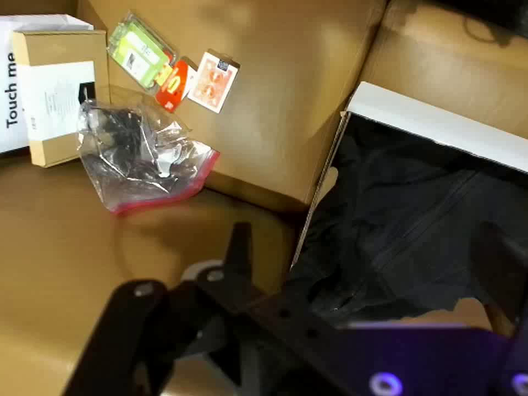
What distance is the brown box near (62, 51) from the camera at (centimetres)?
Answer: 71.2 centimetres.
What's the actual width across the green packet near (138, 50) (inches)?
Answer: 4.5 inches.
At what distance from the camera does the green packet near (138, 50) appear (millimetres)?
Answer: 781 millimetres.
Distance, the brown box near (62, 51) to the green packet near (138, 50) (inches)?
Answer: 5.2 inches.
